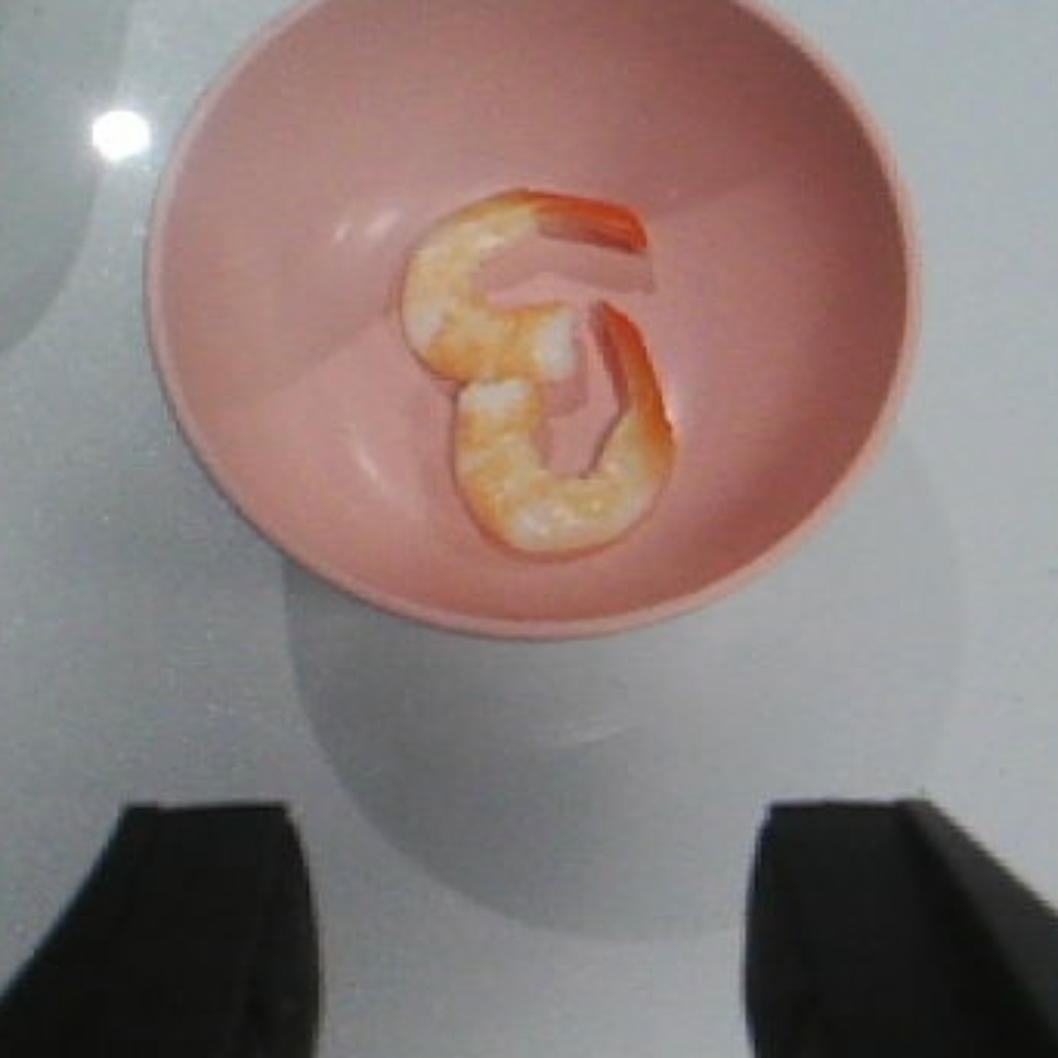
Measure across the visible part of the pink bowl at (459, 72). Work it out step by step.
Actual size: about 13.5 cm
Opposite edges: (150, 287), (914, 287)
Size in the image = 914 - 150 = 764 px
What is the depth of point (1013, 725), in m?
0.306
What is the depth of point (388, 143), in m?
0.308
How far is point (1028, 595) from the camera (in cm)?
31.4
